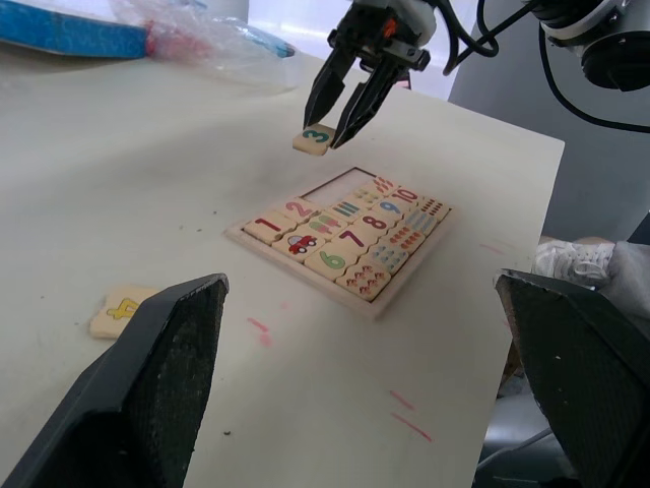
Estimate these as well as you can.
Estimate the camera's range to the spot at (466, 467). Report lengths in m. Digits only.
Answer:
0.187
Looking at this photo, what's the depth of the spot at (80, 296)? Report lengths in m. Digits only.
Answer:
0.222
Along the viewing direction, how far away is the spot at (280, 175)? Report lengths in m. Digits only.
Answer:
0.391
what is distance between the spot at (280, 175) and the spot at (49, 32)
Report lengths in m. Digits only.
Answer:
0.343
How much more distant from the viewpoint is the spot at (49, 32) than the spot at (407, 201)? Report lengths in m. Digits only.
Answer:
0.071
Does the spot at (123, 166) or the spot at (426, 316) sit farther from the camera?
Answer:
spot at (123, 166)
